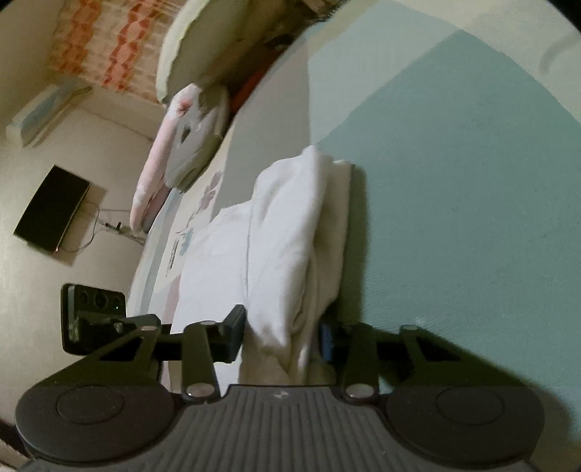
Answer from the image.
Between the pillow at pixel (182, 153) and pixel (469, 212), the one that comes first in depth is pixel (469, 212).
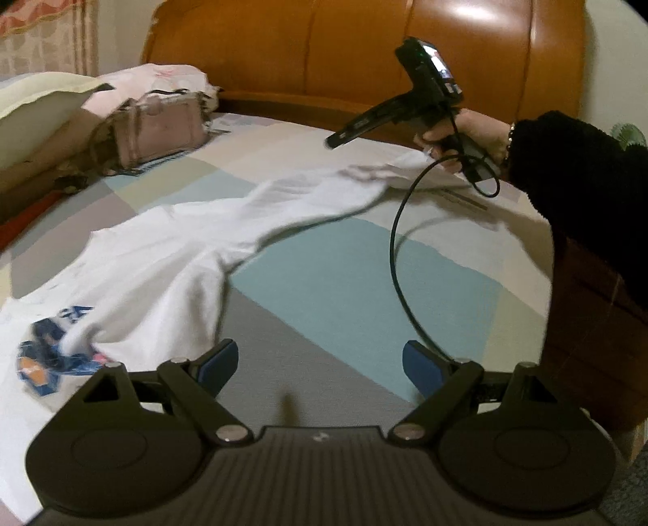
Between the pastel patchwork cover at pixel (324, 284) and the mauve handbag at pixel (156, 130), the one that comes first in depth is the pastel patchwork cover.
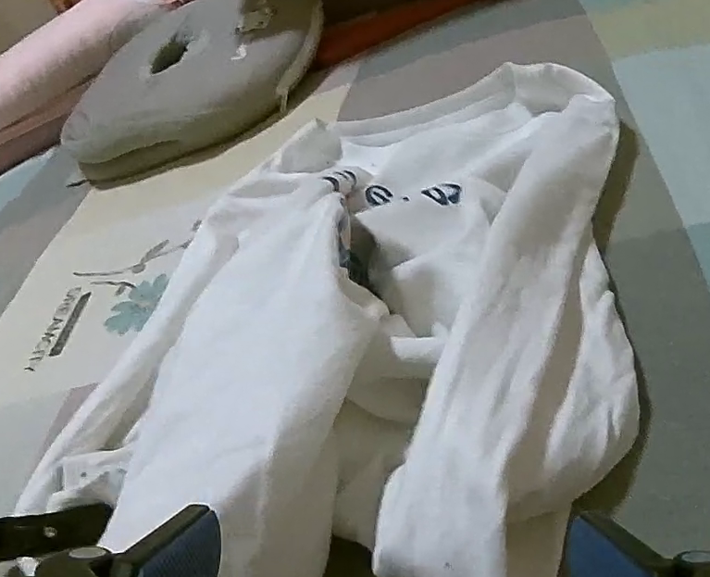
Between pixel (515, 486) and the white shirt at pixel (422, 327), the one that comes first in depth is pixel (515, 486).
